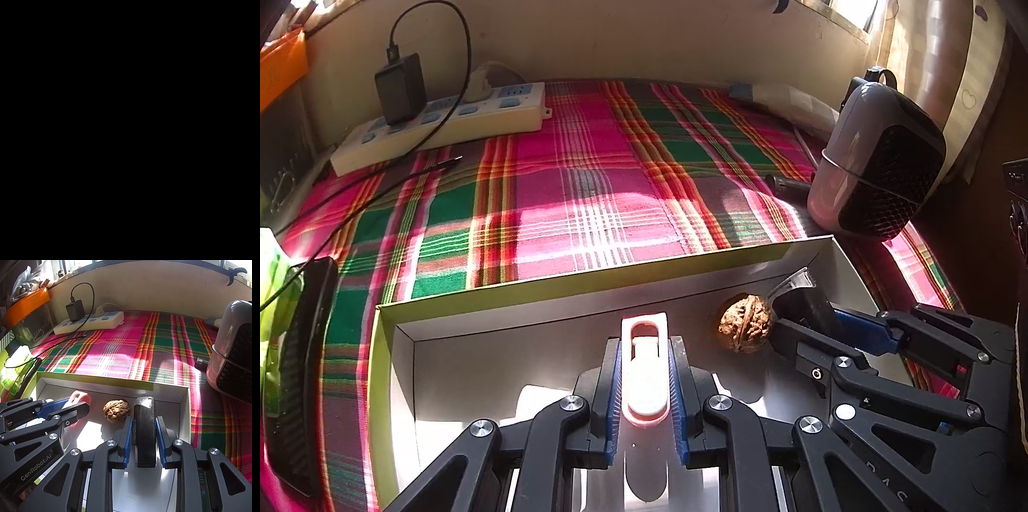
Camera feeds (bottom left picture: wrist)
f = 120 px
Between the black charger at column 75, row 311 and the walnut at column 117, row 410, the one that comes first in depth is the walnut.
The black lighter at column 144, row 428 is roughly 1.8 cm across.
